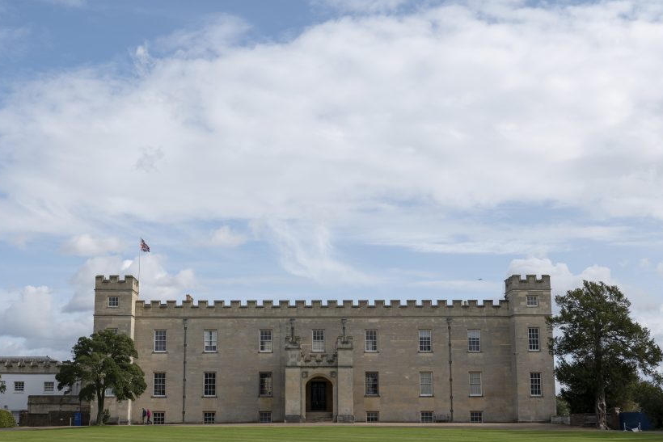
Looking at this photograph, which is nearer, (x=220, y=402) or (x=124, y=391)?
(x=124, y=391)

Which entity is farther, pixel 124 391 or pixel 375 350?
pixel 375 350

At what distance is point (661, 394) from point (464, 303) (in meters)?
20.1

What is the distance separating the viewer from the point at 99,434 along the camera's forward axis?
3858cm

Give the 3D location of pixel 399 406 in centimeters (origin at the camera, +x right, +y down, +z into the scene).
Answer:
(517, 1404, 6370)

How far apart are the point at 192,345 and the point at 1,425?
1603 cm

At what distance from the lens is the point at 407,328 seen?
2562 inches

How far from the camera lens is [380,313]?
65236mm

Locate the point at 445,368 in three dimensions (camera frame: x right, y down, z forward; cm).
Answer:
(868, 1134, 6447)

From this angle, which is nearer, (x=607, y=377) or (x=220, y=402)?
(x=607, y=377)

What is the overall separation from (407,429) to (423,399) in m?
19.1

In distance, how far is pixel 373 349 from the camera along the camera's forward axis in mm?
64704

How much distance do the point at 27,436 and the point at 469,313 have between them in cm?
3768

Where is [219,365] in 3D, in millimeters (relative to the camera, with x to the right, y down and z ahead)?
(-8621, 11153, 64180)

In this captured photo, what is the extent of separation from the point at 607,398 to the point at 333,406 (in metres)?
18.7

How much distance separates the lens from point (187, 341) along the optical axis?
64.4 meters

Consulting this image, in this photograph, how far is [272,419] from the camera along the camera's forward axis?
63202 mm

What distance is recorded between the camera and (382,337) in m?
64.9

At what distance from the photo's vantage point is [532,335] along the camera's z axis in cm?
6392

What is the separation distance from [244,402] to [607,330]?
27447 mm

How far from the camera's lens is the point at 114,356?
5434 centimetres
